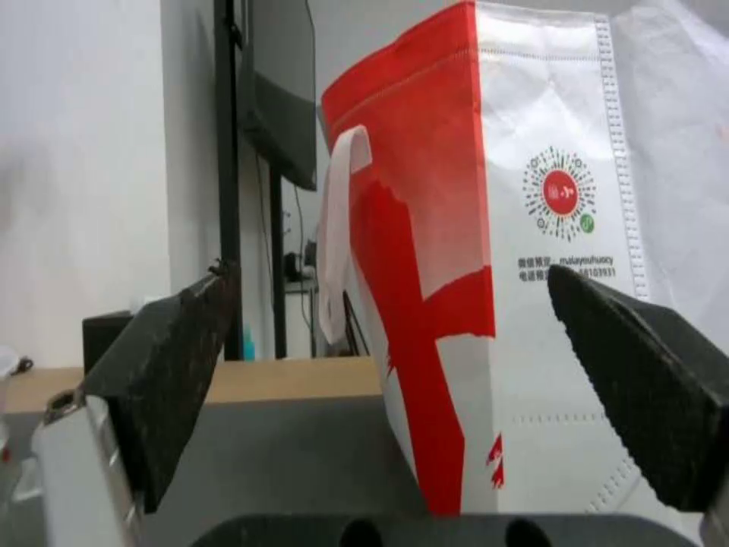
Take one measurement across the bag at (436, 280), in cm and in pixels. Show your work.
Actual size ≈ 21.7 cm
Endpoints: (321, 295), (642, 254)
Size in pixels = √((642 - 321)² + (295 - 254)²) = 324 px
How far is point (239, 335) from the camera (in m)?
1.01
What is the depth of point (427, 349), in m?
0.24
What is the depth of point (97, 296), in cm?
85.3
